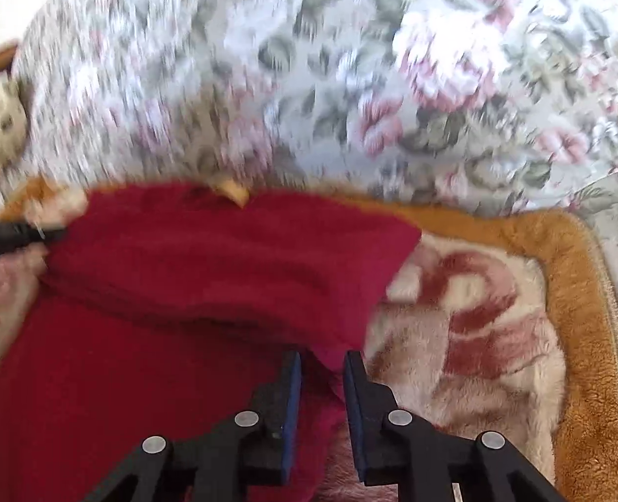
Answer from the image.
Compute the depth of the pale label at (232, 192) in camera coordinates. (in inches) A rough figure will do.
~13 in.
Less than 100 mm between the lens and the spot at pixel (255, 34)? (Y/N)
N.
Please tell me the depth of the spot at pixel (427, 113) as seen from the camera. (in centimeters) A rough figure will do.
~27 cm.
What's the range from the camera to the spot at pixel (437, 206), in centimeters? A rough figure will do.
~30 cm.
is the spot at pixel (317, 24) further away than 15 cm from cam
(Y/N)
Y.
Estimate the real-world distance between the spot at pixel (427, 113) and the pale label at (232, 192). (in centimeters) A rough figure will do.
~23 cm.
